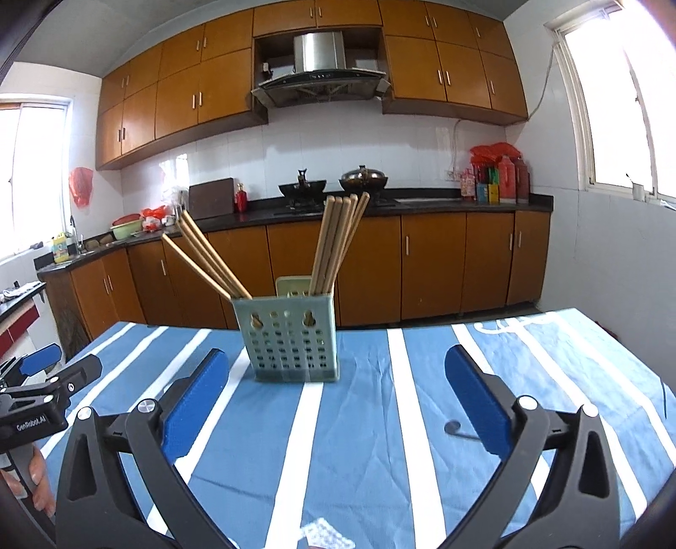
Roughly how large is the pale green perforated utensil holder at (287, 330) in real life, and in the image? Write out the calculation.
Physical size ≈ 15.7 cm
Opposite edges: (280, 277), (289, 382)
Size in pixels = √((289 - 280)² + (382 - 277)²) = 105 px
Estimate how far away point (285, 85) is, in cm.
128.7
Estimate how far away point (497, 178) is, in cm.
161.3
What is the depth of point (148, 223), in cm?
176.5
